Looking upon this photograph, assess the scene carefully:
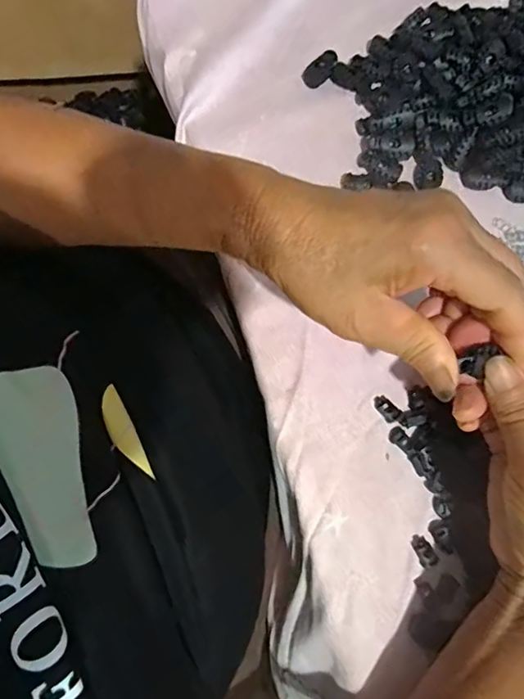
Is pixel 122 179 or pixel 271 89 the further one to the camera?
pixel 271 89

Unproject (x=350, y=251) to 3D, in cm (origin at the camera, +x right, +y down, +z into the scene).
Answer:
(3.8, -4.2, 22.4)

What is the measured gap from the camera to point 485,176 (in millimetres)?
346

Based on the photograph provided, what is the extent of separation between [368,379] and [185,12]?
29.0 centimetres

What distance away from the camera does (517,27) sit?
1.176 ft

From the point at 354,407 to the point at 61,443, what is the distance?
0.18m

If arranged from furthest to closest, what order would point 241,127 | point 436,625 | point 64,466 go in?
1. point 241,127
2. point 436,625
3. point 64,466

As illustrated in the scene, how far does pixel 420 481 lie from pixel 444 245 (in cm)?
16.0

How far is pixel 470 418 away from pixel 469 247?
8.9cm

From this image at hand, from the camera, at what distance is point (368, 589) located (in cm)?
30.0

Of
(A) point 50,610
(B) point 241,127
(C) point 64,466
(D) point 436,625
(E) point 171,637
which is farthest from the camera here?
(B) point 241,127

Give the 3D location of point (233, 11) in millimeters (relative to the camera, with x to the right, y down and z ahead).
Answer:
(-20, -240, 371)

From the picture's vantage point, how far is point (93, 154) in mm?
254

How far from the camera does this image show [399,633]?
294 millimetres

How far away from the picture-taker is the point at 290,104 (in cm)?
36.3

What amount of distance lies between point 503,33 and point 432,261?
0.25 meters

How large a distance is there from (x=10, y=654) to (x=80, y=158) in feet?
0.69

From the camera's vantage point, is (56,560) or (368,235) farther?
(368,235)

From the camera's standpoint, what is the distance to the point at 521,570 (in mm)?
243

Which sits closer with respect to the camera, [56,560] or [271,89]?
[56,560]

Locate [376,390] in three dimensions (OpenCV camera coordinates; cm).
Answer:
(7.1, 2.5, 32.5)

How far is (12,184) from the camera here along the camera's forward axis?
25.5 cm

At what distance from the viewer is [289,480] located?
0.32 m
